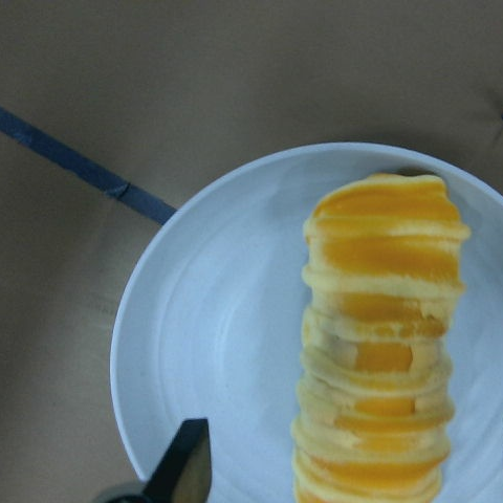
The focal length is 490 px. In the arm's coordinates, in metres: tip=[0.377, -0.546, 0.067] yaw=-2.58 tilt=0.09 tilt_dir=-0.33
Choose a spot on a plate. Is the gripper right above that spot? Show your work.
Plate: at (205, 343)
Going straight down, the gripper lands at: (353, 404)
Gap right in the picture ≈ -0.068 m
Gap up in the picture ≈ 0.013 m
Picture right, in the arm's axes = (cos(yaw), sin(yaw)) = (cos(-2.58), sin(-2.58)) = (-0.846, -0.533)
Picture up, in the arm's axes = (-sin(yaw), cos(yaw)) = (0.533, -0.846)
Move = gap right · picture right + gap up · picture up = -0.068 · (-0.846, -0.533) + 0.013 · (0.533, -0.846) = (0.064, 0.025) m
New position = tip + move = (0.377, -0.546) + (0.064, 0.025) = (0.441, -0.521) m
Length of the move = √(0.064² + 0.025²) = 0.069 m
Lined up (within 0.02 m)? 0.069 ≥ 0.02, so no
